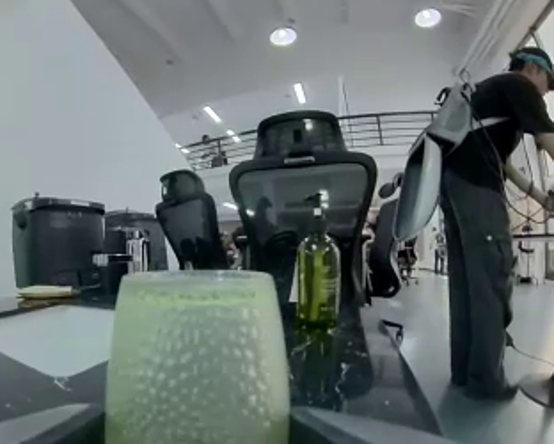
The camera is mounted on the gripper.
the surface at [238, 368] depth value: 7.2 centimeters
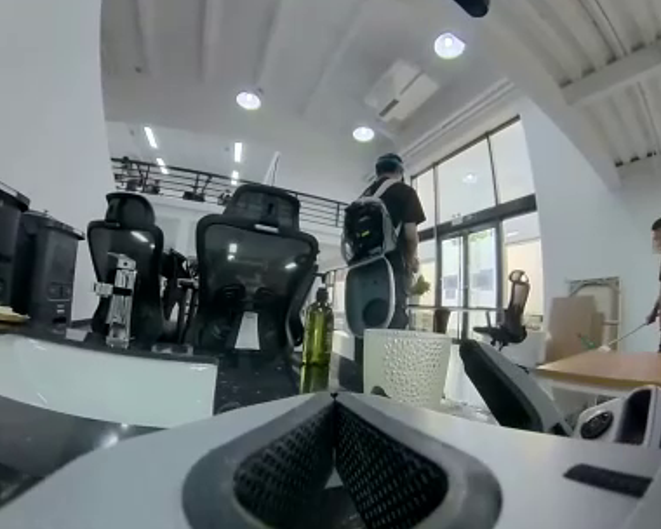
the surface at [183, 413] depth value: 22.8 centimeters
